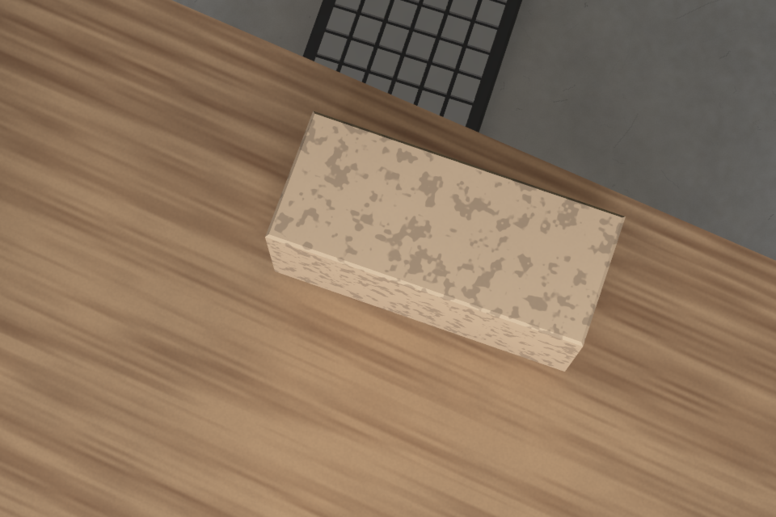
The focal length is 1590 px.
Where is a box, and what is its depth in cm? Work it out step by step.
Pixel: (442, 241)
Endpoints: (284, 188), (599, 295)
Apparent size = √((599 - 284)² + (295 - 188)²) = 333 px
Physical size ≈ 8.4 cm
Depth = focal length · physical size / apparent size = 1590 · 8.4 / 333 = 40.1 cm
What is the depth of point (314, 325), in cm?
43.7
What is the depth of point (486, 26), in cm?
108.5
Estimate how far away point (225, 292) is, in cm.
43.9
